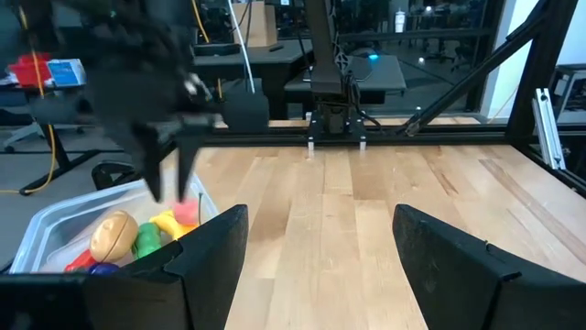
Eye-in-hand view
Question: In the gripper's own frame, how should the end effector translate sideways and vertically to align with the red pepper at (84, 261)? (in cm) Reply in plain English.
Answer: It's 22.3 centimeters left and 13.4 centimeters down in the gripper's frame.

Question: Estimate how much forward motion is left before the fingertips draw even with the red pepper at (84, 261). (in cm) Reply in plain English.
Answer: That'd be 14.8 centimeters.

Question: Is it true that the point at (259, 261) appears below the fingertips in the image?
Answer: Yes.

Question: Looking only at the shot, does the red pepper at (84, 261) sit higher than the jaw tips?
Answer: No.

